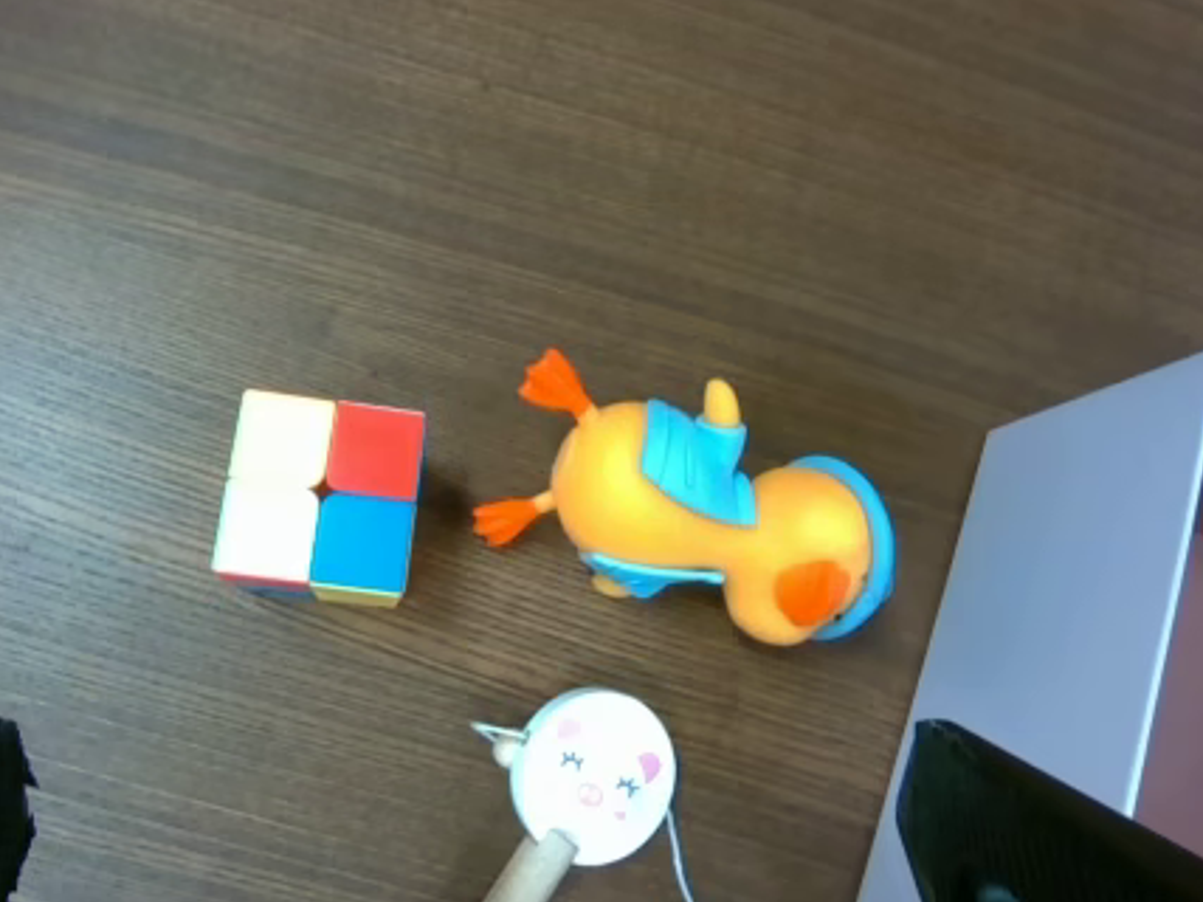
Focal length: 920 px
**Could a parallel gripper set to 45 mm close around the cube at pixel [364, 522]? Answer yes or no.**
Yes.

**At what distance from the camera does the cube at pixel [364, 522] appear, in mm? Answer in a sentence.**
The camera sees the cube at pixel [364, 522] at a depth of 238 mm.

